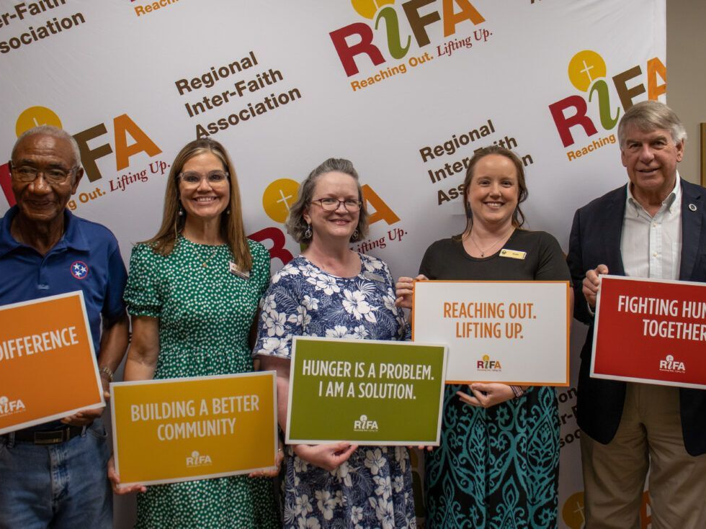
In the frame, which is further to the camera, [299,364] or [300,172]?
[300,172]

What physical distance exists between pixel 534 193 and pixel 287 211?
1.21 metres

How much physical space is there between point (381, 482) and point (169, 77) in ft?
6.18

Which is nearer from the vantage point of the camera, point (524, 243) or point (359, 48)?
point (524, 243)

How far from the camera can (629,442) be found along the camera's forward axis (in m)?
2.06

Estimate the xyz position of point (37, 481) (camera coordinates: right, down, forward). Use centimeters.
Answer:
(-98, 68, 161)

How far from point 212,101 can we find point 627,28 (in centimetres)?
204

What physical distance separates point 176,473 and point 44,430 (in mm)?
433

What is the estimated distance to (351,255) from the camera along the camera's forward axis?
1.99 meters

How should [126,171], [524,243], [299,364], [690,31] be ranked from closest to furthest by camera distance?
[299,364] → [524,243] → [126,171] → [690,31]

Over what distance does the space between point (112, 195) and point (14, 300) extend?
31.2 inches

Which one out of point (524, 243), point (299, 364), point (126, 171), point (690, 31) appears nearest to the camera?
point (299, 364)

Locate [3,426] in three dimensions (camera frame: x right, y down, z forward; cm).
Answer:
(-103, 48, 153)

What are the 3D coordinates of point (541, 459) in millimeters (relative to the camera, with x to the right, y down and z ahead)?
(670, 694, 1838)

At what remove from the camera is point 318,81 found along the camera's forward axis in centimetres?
236

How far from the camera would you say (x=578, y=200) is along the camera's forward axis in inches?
100

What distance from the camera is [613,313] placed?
70.8 inches

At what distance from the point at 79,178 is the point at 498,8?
198 cm

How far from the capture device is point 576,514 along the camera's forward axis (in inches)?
103

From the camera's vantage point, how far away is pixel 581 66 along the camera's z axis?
251 centimetres

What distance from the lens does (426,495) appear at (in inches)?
78.8

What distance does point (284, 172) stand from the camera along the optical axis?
236 cm

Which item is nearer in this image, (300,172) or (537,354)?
(537,354)
